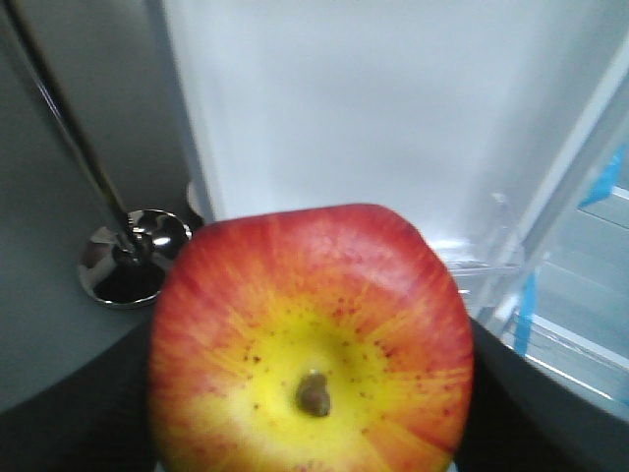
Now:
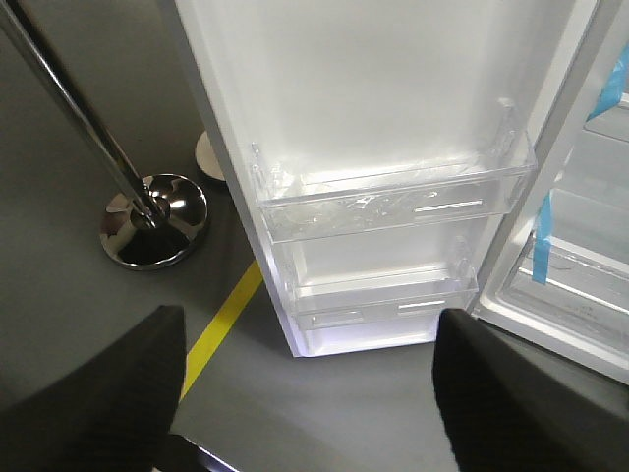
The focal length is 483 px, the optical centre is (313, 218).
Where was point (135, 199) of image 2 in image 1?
[118, 233]
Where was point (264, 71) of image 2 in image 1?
[264, 152]
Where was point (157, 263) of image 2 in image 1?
[134, 302]
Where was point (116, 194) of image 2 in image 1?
[99, 227]
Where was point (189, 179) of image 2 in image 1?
[176, 216]
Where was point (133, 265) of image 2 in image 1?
[108, 302]
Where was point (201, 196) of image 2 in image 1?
[187, 234]
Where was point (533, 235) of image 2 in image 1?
[516, 312]
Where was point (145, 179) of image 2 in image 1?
[133, 214]
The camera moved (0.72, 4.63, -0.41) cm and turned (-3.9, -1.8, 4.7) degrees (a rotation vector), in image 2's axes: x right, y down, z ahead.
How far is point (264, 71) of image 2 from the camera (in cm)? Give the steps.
Match in image 1: (264, 152)
Lens distortion: small
Without the rotation = (264, 152) rotated by (3.9, 1.8, -4.7) degrees = (272, 122)
Parallax in y = 122 - 71 = 51 px
Pixels from centre = 122 - 218 = -96 px
Depth = (focal length * move down - pixels from centre * move ahead) / parallax = (483 * 4.63 - (-96) * (-0.41)) / 51 = (2236.29 - 39.36) / 51 = 2196.93 / 51 = 43.1 cm
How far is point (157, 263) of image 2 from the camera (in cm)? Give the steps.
Match in image 1: (134, 302)
Lens distortion: small
Without the rotation = (134, 302) rotated by (3.9, 1.8, -4.7) degrees = (159, 281)
Parallax in y = 281 - 263 = 18 px
Pixels from centre = 281 - 218 = 63 px
Depth = (focal length * move down - pixels from centre * move ahead) / parallax = (483 * 4.63 - 63 * (-0.41)) / 18 = (2236.29 - (-25.83)) / 18 = 2262.12 / 18 = 125.7 cm
